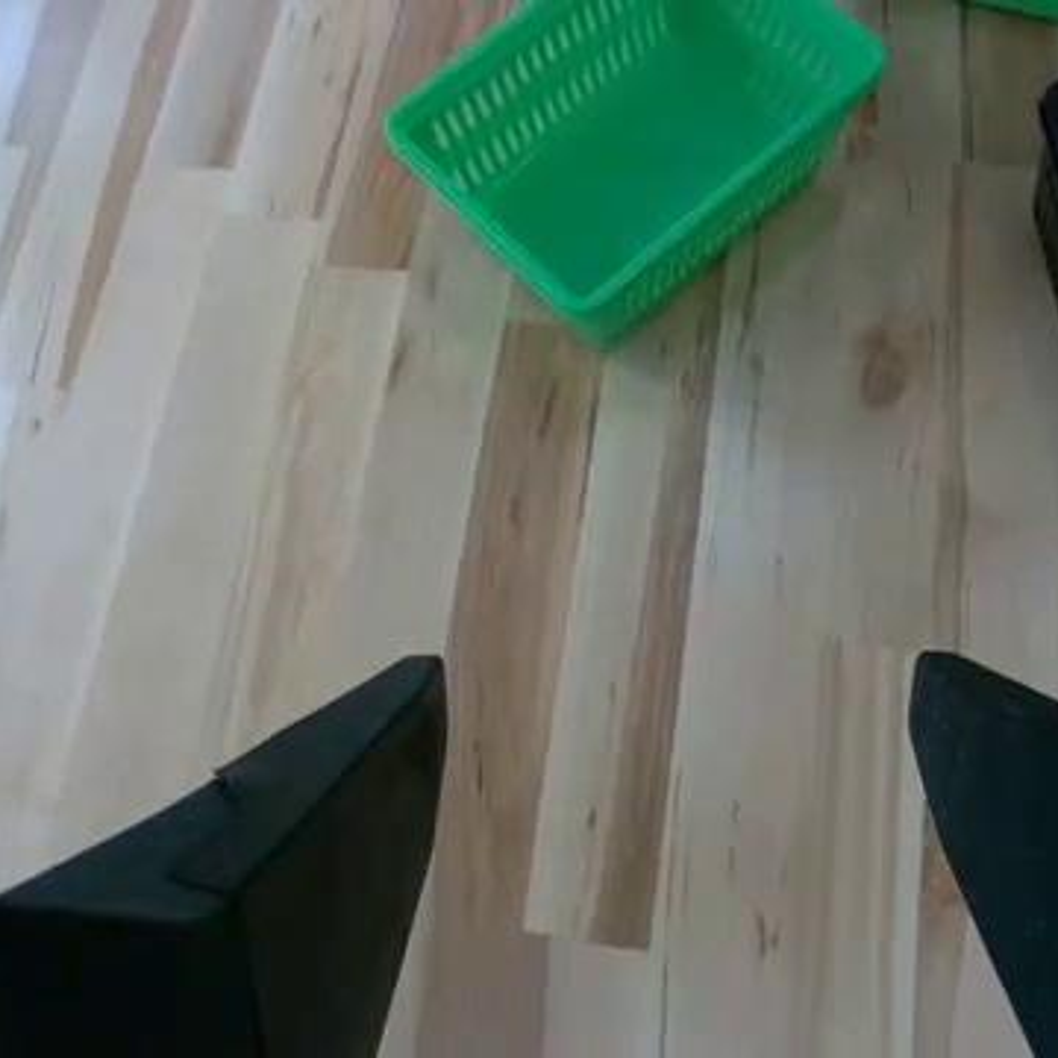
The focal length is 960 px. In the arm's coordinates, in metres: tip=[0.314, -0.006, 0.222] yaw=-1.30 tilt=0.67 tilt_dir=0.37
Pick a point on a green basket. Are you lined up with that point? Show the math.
Green basket: at (630, 121)
Going straight down, the gripper lands at: (689, 802)
Offset right in the image ≈ -0.019 m
Offset up in the image ≈ 0.284 m
Image right, in the arm's axes = (cos(yaw), sin(yaw)) = (cos(-1.30), sin(-1.30)) = (0.267, -0.964)
Image up, in the arm's axes = (-sin(yaw), cos(yaw)) = (0.964, 0.267)
Move = offset right * image right + offset up * image up = -0.019 * (0.267, -0.964) + 0.284 * (0.964, 0.267) = (0.269, 0.094) m
Goal = tip + move = (0.314, -0.006) + (0.269, 0.094) = (0.583, 0.088) m
Length of the move = sqrt(0.269^2 + 0.094^2) = 0.285 m
Lined up (within 0.02 m)? 0.285 >= 0.02, so no
